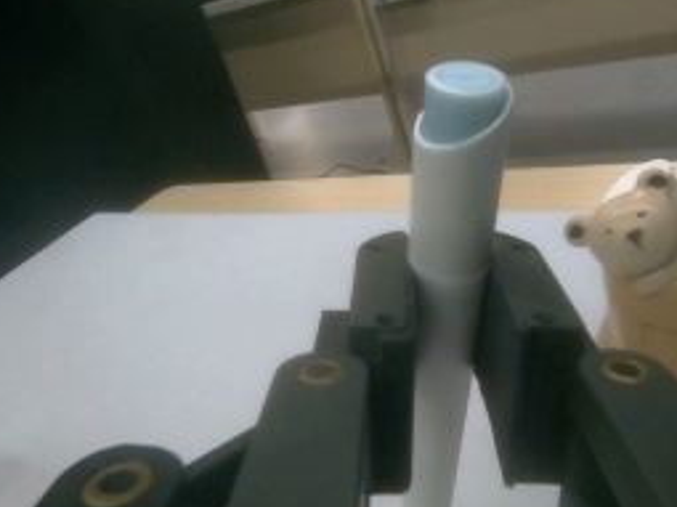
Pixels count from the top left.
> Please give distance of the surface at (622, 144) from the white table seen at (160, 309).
approximately 166.5 cm
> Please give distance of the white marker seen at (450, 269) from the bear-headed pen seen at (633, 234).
approximately 10.2 cm
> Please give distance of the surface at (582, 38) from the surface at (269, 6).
approximately 94.5 cm
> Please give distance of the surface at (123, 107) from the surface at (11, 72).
approximately 29.4 cm
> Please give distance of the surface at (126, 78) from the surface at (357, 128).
approximately 129.2 cm
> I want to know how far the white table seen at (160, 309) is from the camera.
approximately 43.5 cm
